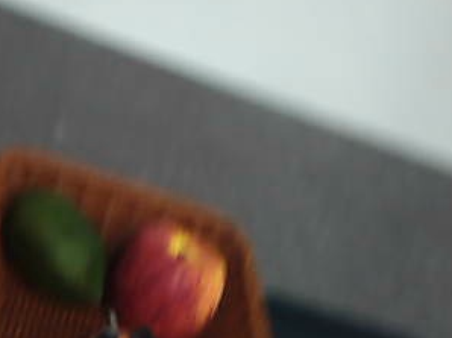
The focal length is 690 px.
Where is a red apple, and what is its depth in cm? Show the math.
Location: (169, 273)
Edge pixels: (119, 259), (216, 307)
Size in the image = √((216 - 119)² + (307 - 259)²) = 108 px
Real size ≈ 6.6 cm
Distance = focal length × real size / size in the image = 690 × 6.6 / 108 = 42.2 cm
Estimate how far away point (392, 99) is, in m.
0.818
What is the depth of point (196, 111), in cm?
72.9
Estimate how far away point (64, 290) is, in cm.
42.6
